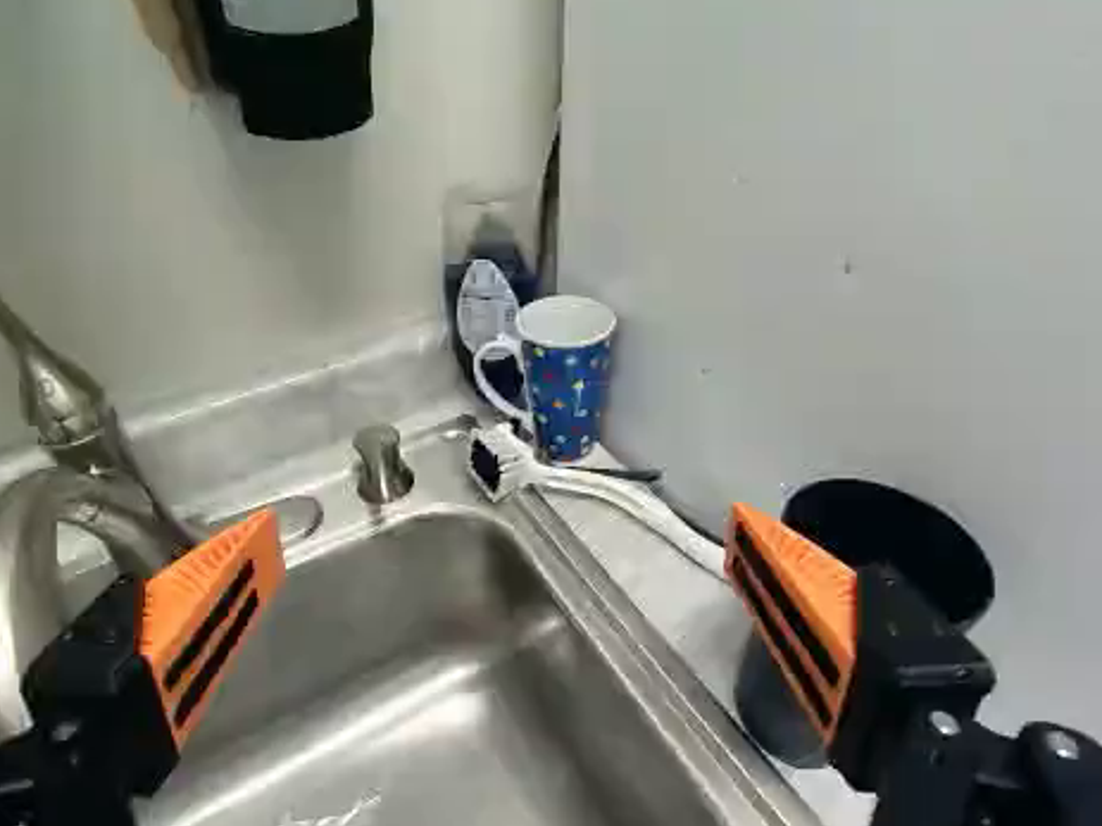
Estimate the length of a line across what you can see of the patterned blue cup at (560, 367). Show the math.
Physical size ≈ 11.5 cm
Edges: (517, 322), (601, 409)
Apparent size = √((601 - 517)² + (409 - 322)²) = 121 px
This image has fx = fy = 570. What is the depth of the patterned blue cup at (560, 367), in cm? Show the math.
Depth = focal length · physical size / apparent size = 570 · 11.5 / 121 = 54.2 cm
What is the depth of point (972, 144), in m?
0.241
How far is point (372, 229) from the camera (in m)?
0.529
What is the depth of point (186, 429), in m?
0.512
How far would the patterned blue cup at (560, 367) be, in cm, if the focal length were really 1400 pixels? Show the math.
Depth = focal length · physical size / apparent size = 1400 · 11.5 / 121 = 133.1 cm
